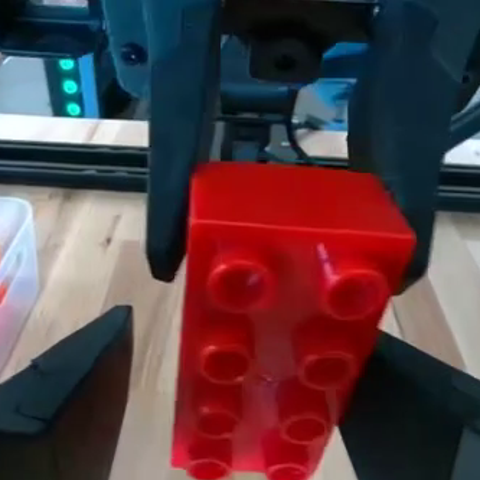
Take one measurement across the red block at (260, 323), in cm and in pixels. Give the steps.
Physical span: about 3.1 cm
Endpoints: (183, 318), (378, 332)
Apparent span = sqrt((378 - 183)^2 + (332 - 318)^2) = 196 px
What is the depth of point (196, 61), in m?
0.098
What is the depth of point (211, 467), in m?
0.097
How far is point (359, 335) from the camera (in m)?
0.074
